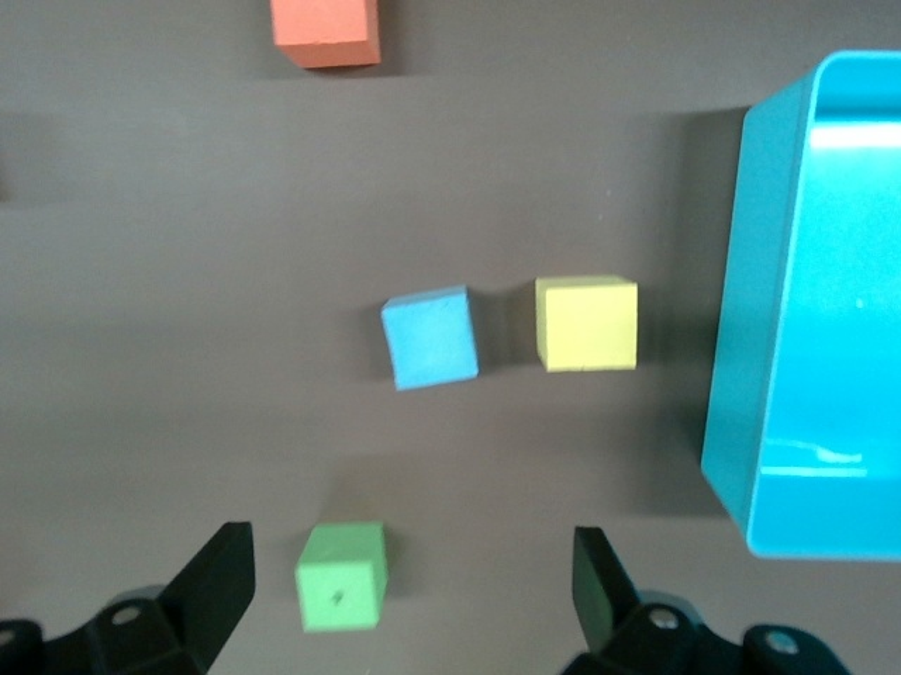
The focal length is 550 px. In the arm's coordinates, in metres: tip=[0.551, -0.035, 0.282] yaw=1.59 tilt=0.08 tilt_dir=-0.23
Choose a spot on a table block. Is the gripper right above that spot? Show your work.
Table block: at (430, 333)
Spot straight below the gripper: (442, 358)
Gap right in the picture ~ -0.008 m
Gap up in the picture ~ 0.018 m
Picture right, in the arm's axes = (cos(yaw), sin(yaw)) = (cos(1.59), sin(1.59)) = (-0.019, 1.000)
Picture up, in the arm's axes = (-sin(yaw), cos(yaw)) = (-1.000, -0.019)
Move = gap right * picture right + gap up * picture up = -0.008 * (-0.019, 1.000) + 0.018 * (-1.000, -0.019) = (-0.018, -0.008) m
Goal = tip + move = (0.551, -0.035) + (-0.018, -0.008) = (0.533, -0.043) m
Length of the move = sqrt((-0.018)**2 + (-0.008)**2) = 0.01970 m
Lined up (within 0.02 m)? 0.01970 < 0.02, so yes
